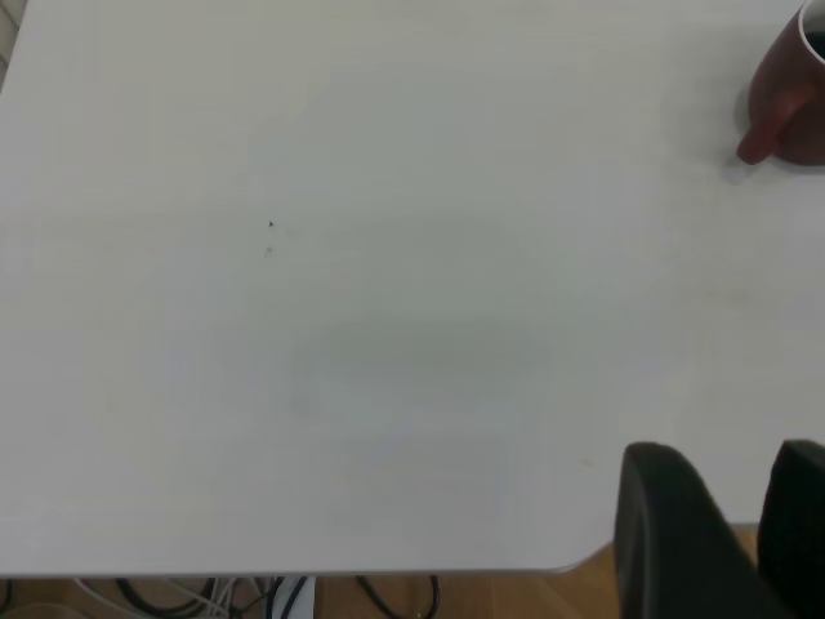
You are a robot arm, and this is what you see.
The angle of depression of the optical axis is 64°.
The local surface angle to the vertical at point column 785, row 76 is 6°.
